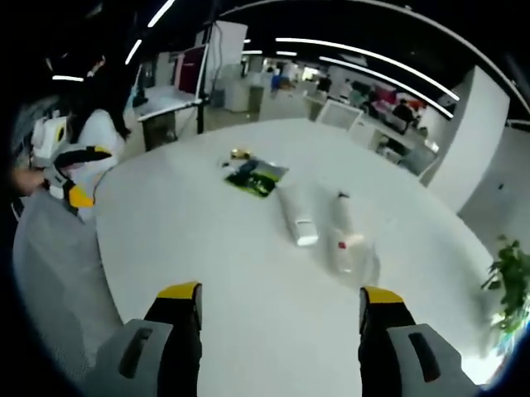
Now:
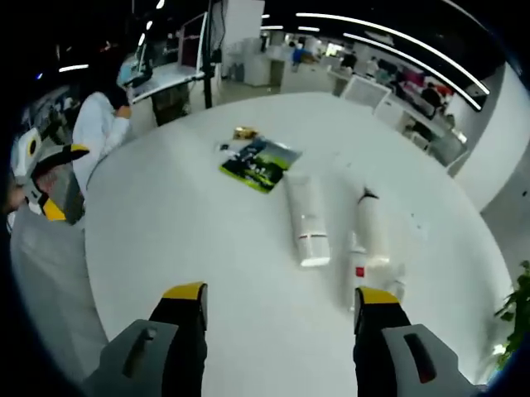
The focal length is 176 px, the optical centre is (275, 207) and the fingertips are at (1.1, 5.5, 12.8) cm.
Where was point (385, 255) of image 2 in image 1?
[360, 235]
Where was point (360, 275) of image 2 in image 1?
[342, 247]
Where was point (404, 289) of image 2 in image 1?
[380, 262]
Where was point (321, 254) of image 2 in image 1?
[311, 234]
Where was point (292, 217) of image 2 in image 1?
[286, 215]
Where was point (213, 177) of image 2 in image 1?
[217, 187]
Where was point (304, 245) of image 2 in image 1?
[297, 229]
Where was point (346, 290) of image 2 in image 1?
[333, 260]
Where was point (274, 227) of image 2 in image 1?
[272, 221]
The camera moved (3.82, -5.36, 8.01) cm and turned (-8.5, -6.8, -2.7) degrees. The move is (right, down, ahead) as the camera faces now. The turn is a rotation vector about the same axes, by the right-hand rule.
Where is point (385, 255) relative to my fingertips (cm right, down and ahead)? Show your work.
In image 1: (360, 235)
Lens distortion: too large to triangulate
Depth by eye: about 21.3 cm
Right of the camera: about 15.9 cm
Down from the camera: about 7.0 cm
From the fingertips = (right, down, depth) - fingertips = (15.9, 7.0, 21.3) - (1.1, 5.5, 12.8) = (14.8, 1.5, 8.5) cm
Would closing now pinch that exact spot? no
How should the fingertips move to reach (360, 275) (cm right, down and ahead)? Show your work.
In image 1: (342, 247)
Lens distortion: too large to triangulate
Depth by eye: about 20.1 cm
Right of the camera: about 11.2 cm
Down from the camera: about 9.0 cm
From the fingertips = (right, down, depth) - fingertips = (11.2, 9.0, 20.1) - (1.1, 5.5, 12.8) = (10.1, 3.5, 7.3) cm
Would closing now pinch that exact spot? no
